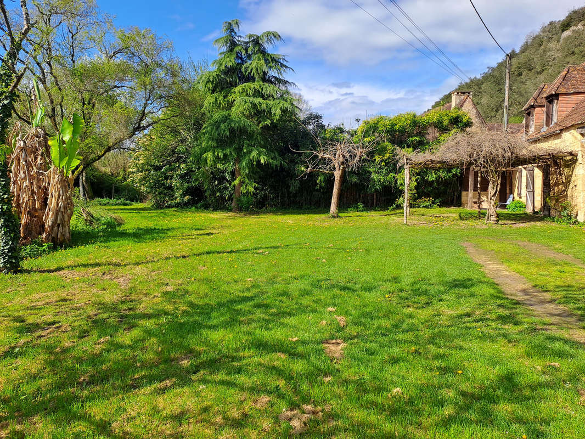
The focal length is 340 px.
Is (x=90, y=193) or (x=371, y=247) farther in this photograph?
(x=90, y=193)

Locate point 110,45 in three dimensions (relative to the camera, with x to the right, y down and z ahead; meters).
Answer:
(-11.15, -10.62, 21.02)

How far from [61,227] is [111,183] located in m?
27.7

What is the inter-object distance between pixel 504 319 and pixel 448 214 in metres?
15.2

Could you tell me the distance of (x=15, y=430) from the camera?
2.57 m

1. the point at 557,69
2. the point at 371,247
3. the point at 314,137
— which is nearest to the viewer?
the point at 371,247

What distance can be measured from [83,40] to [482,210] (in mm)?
25930

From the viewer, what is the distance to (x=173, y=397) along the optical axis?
2963 mm

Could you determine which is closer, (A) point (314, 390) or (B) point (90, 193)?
(A) point (314, 390)

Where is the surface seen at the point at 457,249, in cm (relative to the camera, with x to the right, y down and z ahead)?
(441, 82, 920)

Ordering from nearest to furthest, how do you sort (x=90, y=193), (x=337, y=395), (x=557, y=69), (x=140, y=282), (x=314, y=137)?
(x=337, y=395) < (x=140, y=282) < (x=314, y=137) < (x=90, y=193) < (x=557, y=69)

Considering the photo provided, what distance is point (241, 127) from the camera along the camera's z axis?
63.6 ft

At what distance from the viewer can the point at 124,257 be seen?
28.0ft

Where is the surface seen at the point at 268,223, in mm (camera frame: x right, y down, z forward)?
(-1083, 187, 15602)

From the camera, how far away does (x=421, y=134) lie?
23.3m

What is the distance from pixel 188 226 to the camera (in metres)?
14.2

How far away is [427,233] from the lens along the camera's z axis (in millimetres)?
12258

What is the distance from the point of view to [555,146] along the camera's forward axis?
15.4 metres

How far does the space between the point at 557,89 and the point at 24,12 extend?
70.1 ft

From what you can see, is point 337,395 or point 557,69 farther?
point 557,69

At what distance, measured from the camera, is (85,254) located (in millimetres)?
8766

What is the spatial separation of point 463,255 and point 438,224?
21.8ft

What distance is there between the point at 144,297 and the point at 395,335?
397 centimetres
